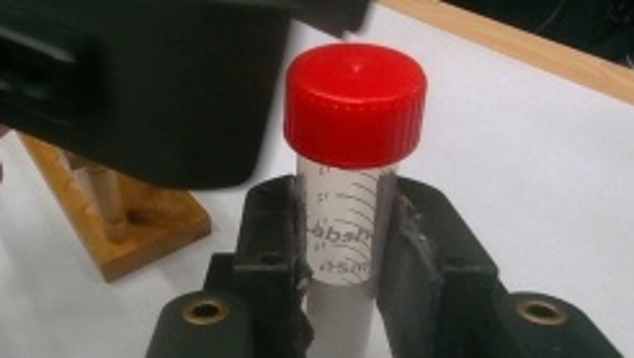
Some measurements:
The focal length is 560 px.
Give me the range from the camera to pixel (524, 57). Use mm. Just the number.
543
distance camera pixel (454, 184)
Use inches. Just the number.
14.4
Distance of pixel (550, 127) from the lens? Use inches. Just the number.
16.4
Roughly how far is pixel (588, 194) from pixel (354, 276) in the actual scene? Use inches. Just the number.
12.4
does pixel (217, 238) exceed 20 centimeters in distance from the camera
Yes
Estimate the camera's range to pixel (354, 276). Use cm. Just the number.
8.7
